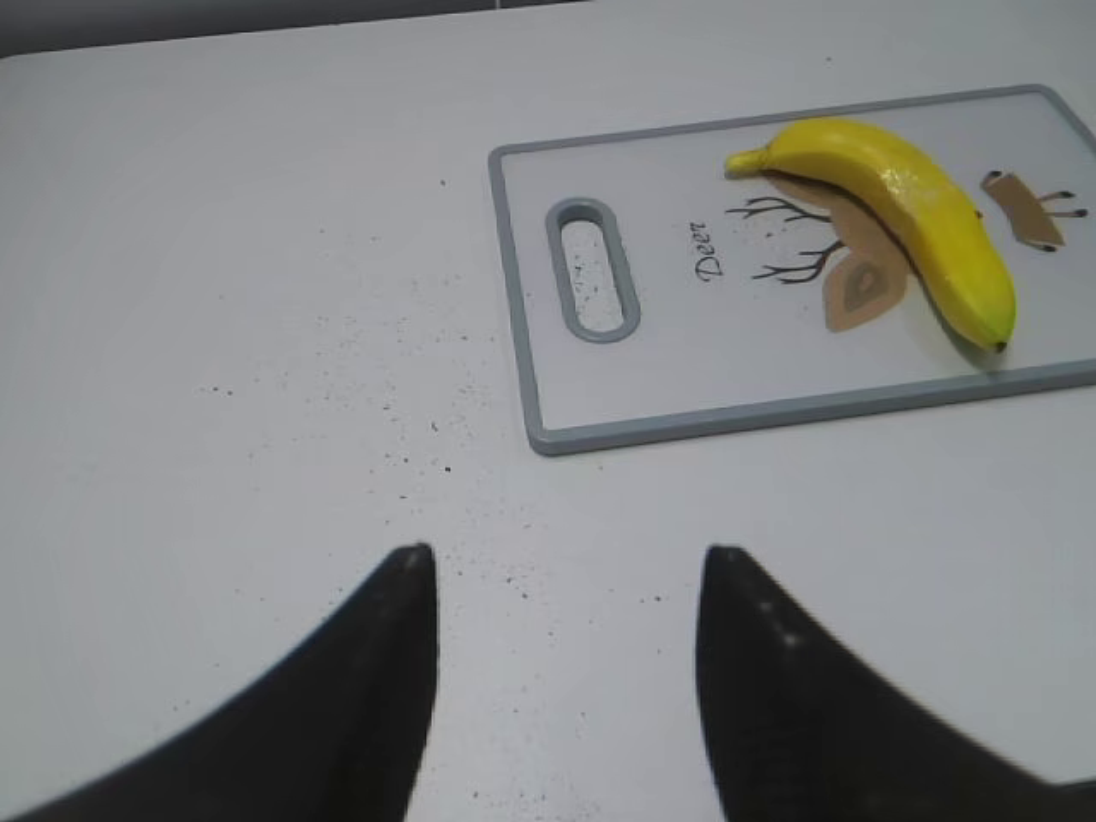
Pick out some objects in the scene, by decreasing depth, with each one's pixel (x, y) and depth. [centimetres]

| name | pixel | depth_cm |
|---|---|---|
| yellow banana | [939, 226] | 41.2 |
| white cutting board | [714, 348] | 41.0 |

